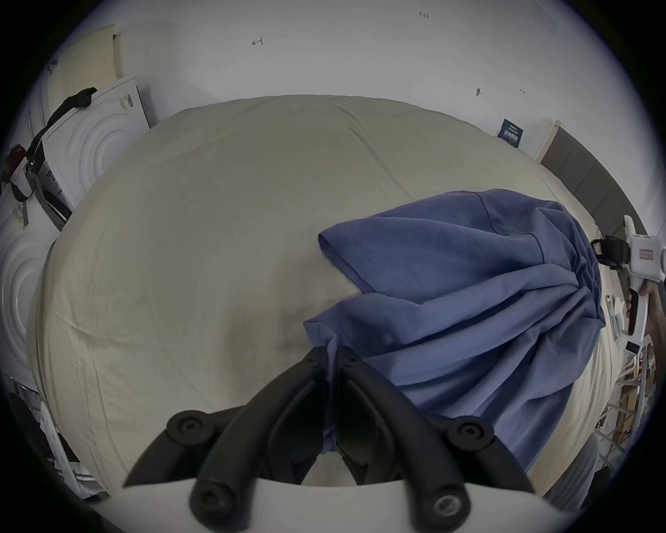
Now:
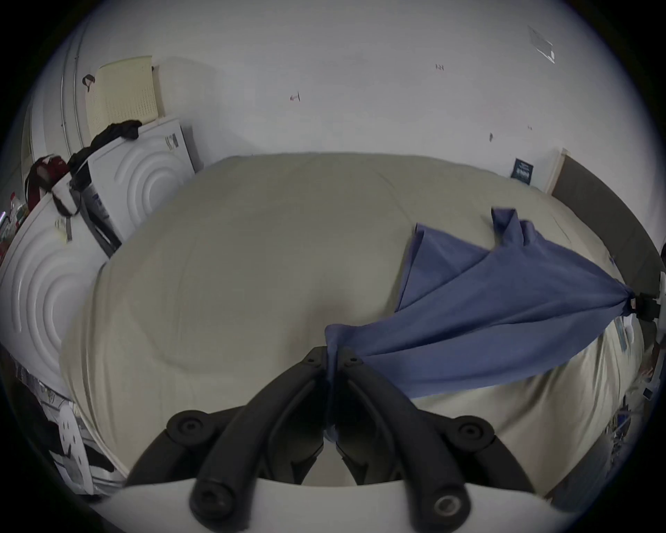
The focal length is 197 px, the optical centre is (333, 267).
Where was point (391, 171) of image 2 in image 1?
[356, 107]
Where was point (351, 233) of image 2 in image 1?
[283, 158]
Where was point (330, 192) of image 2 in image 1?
[274, 124]
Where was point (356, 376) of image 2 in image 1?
on the gripper
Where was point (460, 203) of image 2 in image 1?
[436, 141]
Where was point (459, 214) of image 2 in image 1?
[433, 149]
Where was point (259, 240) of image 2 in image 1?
[177, 180]
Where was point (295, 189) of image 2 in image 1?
[235, 126]
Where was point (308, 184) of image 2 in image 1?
[252, 120]
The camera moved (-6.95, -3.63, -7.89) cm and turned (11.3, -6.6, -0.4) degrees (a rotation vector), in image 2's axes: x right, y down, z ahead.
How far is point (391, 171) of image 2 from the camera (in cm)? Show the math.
Match in image 1: (356, 107)
Lens distortion: too large to triangulate
Depth by eye ≈ 56.3 cm
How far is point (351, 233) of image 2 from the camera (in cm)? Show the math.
Match in image 1: (283, 158)
Lens distortion: too large to triangulate
Depth by eye ≈ 34.1 cm
